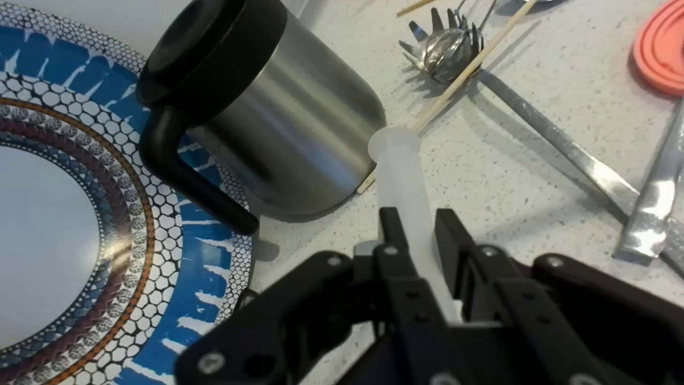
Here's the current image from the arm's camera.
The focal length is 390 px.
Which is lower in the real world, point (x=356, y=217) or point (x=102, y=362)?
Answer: point (x=356, y=217)
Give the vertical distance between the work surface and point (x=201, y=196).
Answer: approximately 4.4 inches
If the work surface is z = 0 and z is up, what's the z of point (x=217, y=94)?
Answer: approximately 6.0 inches
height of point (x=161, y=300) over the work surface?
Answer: approximately 2.4 inches
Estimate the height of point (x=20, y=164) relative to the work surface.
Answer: approximately 7.7 inches
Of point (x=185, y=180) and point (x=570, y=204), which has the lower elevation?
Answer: point (x=570, y=204)
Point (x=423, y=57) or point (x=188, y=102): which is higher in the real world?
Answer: point (x=188, y=102)
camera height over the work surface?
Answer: approximately 10.1 inches
